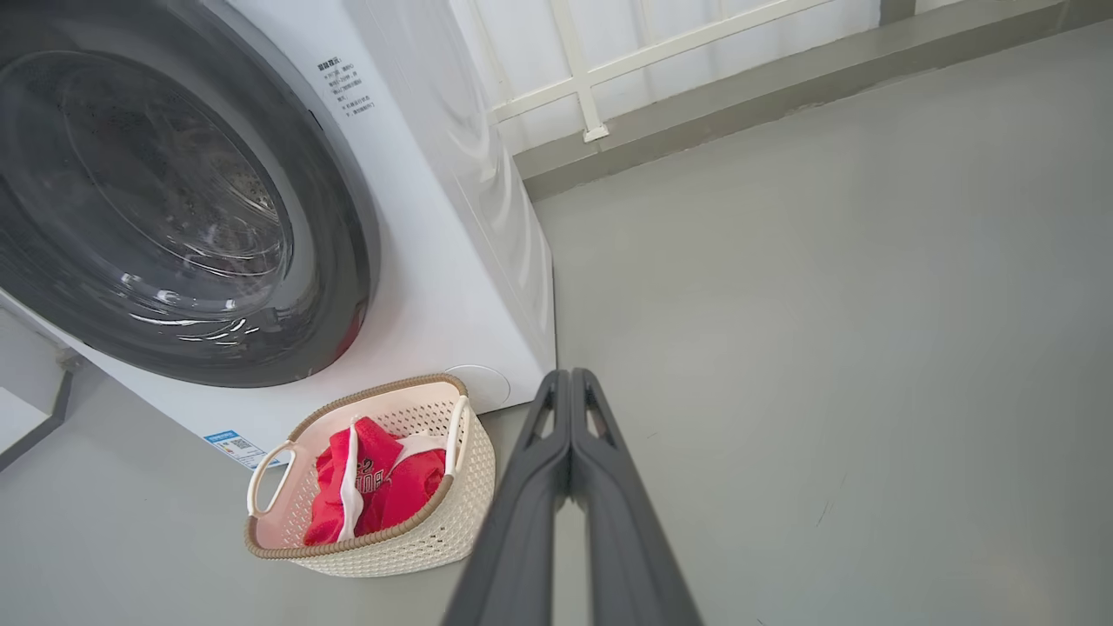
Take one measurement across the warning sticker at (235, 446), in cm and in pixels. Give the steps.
True size ~ 8.4 cm
Edges: (217, 434), (258, 461)
Size in pixels = sqrt((258 - 217)**2 + (461 - 434)**2) = 49 px
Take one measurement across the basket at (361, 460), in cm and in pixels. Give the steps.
True size ~ 26.4 cm
Edges: (347, 397), (387, 575)
Size in pixels = sqrt((387 - 347)**2 + (575 - 397)**2) = 182 px
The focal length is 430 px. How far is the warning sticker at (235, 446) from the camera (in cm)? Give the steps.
Distance from the camera = focal length * true size / size in pixels = 430 * 8.4 / 49 = 73.7 cm
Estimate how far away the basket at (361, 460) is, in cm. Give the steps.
Distance from the camera = focal length * true size / size in pixels = 430 * 26.4 / 182 = 62.4 cm
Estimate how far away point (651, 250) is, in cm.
91.4
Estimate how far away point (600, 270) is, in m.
0.93
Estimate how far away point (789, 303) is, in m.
0.68
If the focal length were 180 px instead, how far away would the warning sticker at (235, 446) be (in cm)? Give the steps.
Distance from the camera = focal length * true size / size in pixels = 180 * 8.4 / 49 = 30.9 cm
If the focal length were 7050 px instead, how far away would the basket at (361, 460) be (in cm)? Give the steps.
Distance from the camera = focal length * true size / size in pixels = 7050 * 26.4 / 182 = 1022.6 cm
